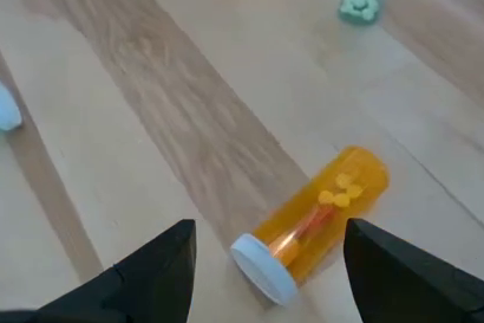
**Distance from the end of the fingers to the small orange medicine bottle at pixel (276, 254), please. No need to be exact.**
1 in

